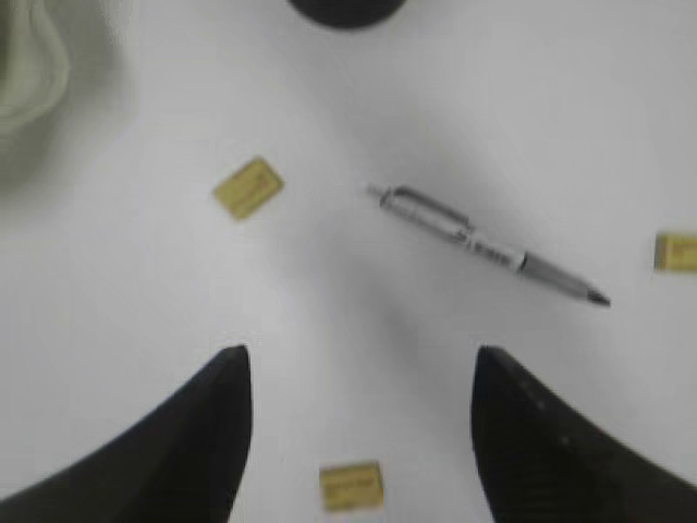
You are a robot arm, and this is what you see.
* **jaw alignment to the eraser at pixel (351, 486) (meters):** 0.002 to the left, then 0.167 down
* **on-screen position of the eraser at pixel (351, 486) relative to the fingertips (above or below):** below
